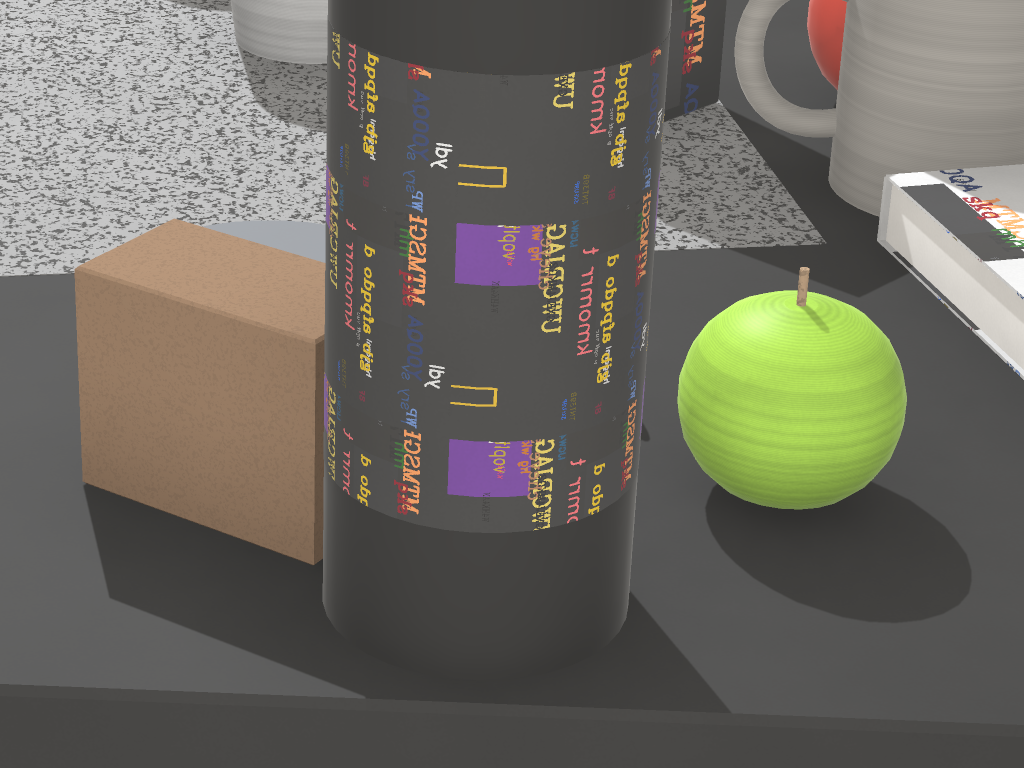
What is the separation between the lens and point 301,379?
0.616 m

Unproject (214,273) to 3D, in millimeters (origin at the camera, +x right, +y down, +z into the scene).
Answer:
(-76, -28, 642)

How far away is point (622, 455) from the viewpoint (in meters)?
0.588

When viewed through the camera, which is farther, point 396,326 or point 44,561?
point 44,561

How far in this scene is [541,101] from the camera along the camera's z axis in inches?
20.91

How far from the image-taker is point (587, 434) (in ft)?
1.884

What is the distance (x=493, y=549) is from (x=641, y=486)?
4.39 inches

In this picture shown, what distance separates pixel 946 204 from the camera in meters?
0.809

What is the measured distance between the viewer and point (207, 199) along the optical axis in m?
0.849

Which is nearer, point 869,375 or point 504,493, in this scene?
point 504,493

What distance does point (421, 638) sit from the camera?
0.592 metres

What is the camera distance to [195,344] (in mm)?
630

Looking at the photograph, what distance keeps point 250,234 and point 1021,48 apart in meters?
0.258

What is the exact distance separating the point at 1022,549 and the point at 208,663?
216mm

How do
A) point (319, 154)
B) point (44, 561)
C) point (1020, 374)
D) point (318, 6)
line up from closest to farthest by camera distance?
point (44, 561), point (1020, 374), point (319, 154), point (318, 6)

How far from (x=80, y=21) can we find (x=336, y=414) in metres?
0.467

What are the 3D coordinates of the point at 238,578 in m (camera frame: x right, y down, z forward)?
(-0.068, 0.049, 0.631)
